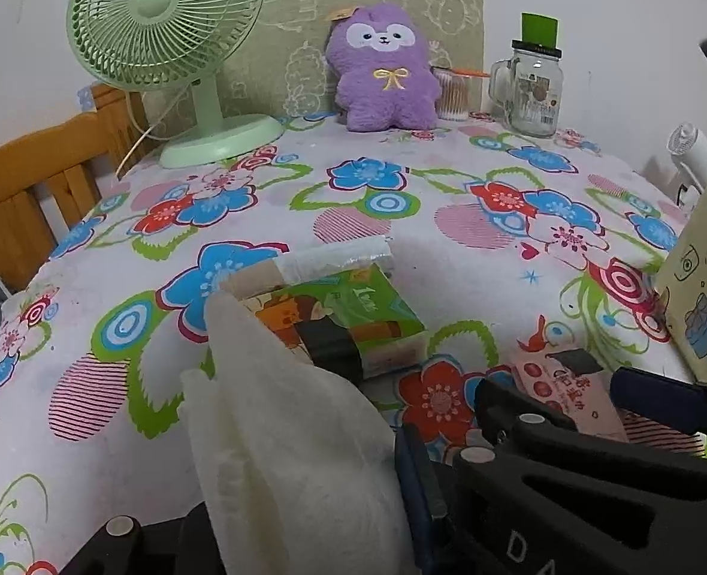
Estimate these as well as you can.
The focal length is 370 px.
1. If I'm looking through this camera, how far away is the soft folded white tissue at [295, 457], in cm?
7.3 centimeters.
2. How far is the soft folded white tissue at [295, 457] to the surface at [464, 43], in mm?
642 millimeters.
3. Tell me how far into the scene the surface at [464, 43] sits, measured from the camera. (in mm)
493 millimeters.
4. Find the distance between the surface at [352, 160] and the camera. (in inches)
14.1 inches.
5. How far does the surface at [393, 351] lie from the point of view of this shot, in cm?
14.2 centimeters.
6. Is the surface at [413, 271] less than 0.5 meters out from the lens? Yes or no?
Yes.
